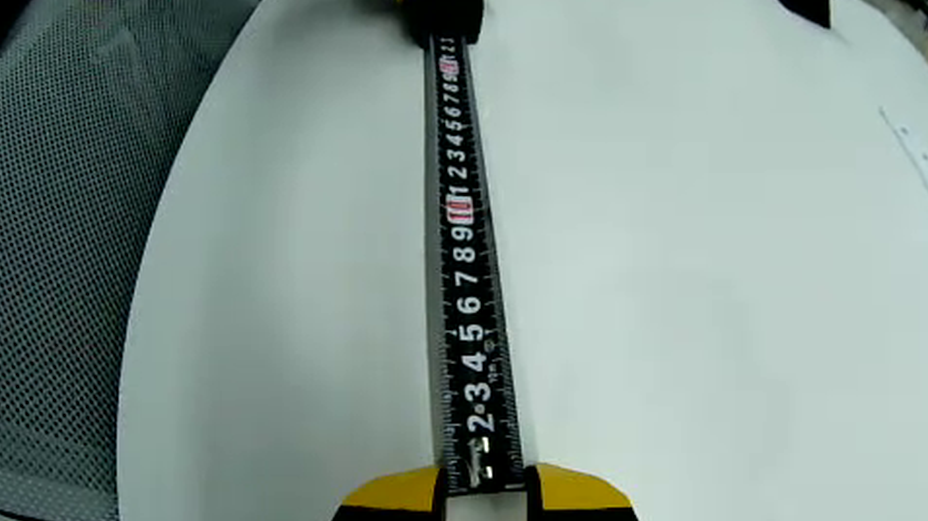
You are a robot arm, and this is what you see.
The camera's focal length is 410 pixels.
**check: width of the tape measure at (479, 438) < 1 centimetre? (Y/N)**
N

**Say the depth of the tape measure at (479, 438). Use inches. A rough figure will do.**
5 inches

